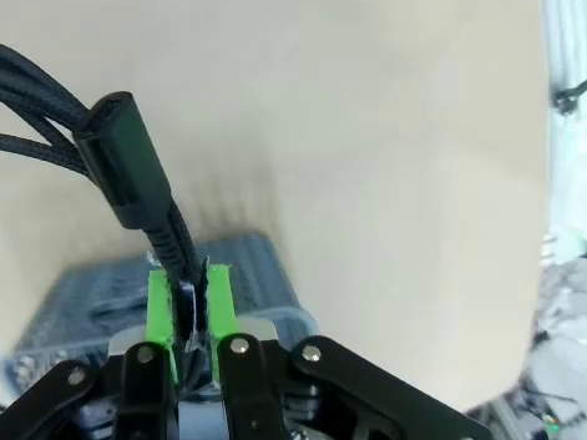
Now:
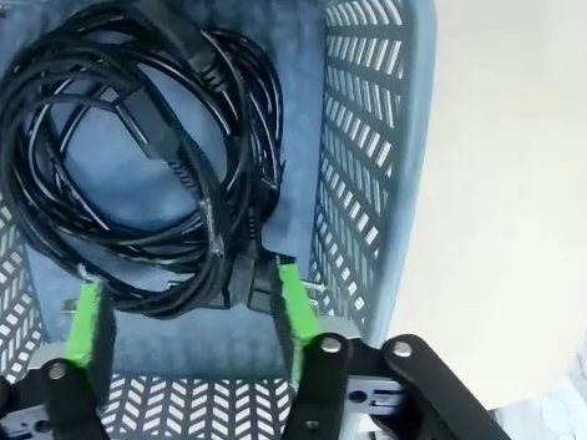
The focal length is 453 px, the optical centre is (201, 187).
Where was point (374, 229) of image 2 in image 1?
hidden
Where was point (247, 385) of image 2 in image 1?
out of view
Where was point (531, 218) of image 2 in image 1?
[449, 304]
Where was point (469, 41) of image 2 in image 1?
[375, 223]
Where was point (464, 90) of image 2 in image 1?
[376, 253]
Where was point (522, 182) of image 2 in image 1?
[435, 287]
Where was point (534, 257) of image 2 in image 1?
[458, 324]
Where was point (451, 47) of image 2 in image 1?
[362, 231]
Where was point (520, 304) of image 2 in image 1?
[457, 352]
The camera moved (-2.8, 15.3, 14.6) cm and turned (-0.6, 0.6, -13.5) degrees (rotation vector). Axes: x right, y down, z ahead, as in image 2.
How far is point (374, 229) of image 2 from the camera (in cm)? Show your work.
Match in image 1: hidden, so can't triangulate
Depth by eye ≈ 17.4 cm
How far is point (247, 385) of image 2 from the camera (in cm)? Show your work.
Match in image 1: out of view, so can't triangulate
Depth by eye ≈ 33.5 cm
